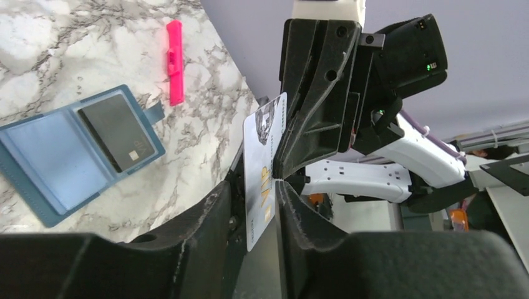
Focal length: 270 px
The card holder at 59,152 is the destination. Which way should the white VIP credit card at 263,129 be pushed: left or right?
Answer:
left
As seen in the picture, which way should the gripper move horizontally to make room between itself and the dark grey credit card at 109,118?
Answer:
right
Does the dark grey credit card at 109,118 lie closer to the camera than the white VIP credit card at 263,129, or farther from it?
Answer:
farther
For the white VIP credit card at 263,129 to reach the card holder at 59,152, which depth direction relative to the camera is needed: farther or closer?
Answer:
farther
